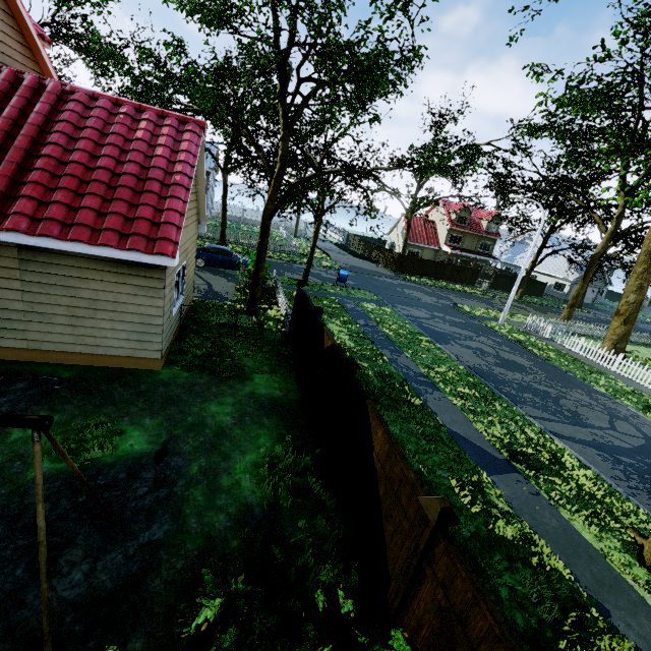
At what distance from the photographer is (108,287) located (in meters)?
7.91

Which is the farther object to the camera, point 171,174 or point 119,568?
point 171,174

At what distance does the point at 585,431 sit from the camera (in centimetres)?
1143

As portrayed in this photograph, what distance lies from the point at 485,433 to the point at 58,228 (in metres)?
12.0

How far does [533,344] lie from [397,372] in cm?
1330

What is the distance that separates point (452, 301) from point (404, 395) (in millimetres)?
20538

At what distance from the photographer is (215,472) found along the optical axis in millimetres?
6090

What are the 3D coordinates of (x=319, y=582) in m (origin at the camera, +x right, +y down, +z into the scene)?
(-0.08, 3.66, 4.64)

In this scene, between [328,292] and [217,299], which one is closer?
[217,299]

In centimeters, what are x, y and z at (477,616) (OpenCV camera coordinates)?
(127, 244, 272)

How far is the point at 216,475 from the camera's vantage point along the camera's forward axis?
19.8 ft

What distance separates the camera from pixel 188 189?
8.44m

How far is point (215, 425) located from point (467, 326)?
62.5 feet

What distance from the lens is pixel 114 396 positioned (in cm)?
762

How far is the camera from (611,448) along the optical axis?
424 inches

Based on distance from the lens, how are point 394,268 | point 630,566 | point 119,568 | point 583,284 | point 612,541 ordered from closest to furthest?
point 119,568, point 630,566, point 612,541, point 583,284, point 394,268

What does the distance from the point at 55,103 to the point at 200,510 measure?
1033 cm

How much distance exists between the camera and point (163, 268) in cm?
802

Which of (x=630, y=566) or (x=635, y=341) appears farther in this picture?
(x=635, y=341)

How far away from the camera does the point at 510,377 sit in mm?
14711

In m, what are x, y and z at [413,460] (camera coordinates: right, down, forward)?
(2.11, 3.23, 7.79)

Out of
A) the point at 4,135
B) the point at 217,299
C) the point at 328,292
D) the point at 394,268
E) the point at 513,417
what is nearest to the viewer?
the point at 4,135

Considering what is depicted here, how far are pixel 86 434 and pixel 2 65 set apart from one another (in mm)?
9486
